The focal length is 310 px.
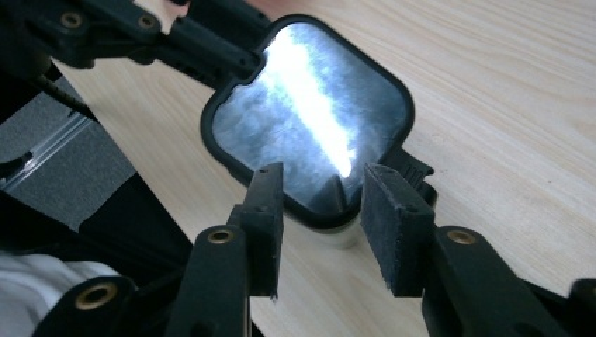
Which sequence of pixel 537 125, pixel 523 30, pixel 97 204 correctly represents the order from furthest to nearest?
1. pixel 97 204
2. pixel 523 30
3. pixel 537 125

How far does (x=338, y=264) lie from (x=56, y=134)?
1.336 meters

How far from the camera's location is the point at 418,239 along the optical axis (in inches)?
2.80

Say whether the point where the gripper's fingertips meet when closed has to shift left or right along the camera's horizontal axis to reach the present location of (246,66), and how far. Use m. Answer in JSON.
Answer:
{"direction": "left", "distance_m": 0.030}

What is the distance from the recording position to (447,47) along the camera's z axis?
0.802 ft

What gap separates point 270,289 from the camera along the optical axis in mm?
76

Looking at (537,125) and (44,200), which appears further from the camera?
(44,200)

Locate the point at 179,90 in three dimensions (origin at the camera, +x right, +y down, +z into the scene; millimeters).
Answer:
(-112, -74, 289)

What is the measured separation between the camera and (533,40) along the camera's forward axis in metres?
0.231

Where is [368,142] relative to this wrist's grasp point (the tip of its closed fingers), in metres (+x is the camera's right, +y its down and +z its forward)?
(0.022, -0.018, 0.021)

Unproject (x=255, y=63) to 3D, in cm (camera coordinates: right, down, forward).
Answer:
(-1.8, -4.5, 13.1)

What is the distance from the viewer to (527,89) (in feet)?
0.715

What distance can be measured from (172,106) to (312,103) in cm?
19.7

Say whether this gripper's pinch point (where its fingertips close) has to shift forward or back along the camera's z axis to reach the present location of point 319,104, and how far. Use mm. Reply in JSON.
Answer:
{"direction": "forward", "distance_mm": 21}

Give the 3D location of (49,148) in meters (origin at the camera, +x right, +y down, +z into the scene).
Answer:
(-0.917, -0.074, 1.122)

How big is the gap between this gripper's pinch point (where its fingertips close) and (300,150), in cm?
2.6

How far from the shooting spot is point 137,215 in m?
0.350

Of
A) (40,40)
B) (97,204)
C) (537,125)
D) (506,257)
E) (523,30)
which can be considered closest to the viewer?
(40,40)

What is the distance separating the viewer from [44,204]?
103.5 centimetres

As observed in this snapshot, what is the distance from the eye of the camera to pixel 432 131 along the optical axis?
222mm

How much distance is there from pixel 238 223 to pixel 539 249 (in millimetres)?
195

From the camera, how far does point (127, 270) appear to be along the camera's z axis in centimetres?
32.3

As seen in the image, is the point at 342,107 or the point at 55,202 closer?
the point at 342,107

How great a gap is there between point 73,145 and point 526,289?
135.8 cm

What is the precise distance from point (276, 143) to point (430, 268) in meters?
0.082

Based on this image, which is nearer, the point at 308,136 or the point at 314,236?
the point at 308,136

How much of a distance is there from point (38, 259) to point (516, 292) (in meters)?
0.338
